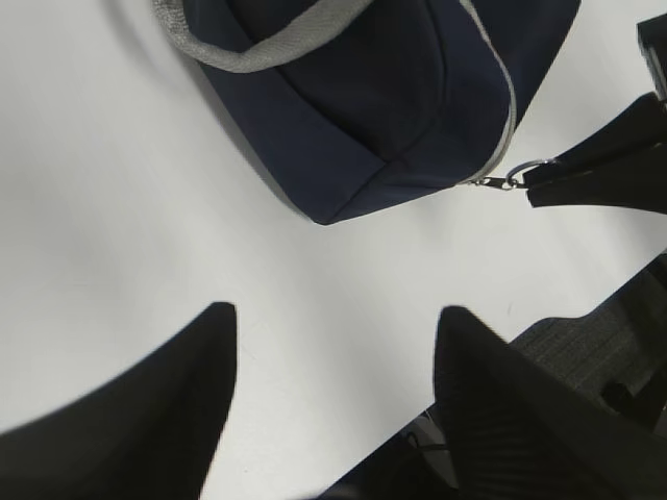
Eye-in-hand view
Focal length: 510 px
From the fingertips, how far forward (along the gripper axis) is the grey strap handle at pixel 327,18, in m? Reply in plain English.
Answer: Only counting the approach direction, the grey strap handle at pixel 327,18 is forward of the fingertip plane by 0.139 meters.
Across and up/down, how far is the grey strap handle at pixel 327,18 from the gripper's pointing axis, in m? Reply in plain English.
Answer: The in-plane displacement from the gripper axis to the grey strap handle at pixel 327,18 amounts to 0.006 meters left and 0.082 meters up.
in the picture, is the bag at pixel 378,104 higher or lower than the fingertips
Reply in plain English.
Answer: In the picture, the bag at pixel 378,104 appears higher than the fingertips.
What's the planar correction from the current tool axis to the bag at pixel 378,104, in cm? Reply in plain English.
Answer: To center the bag at pixel 378,104 on the tool axis, the gripper moves 1.7 centimeters right and 4.6 centimeters up.
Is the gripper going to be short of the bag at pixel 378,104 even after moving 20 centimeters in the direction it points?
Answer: No.
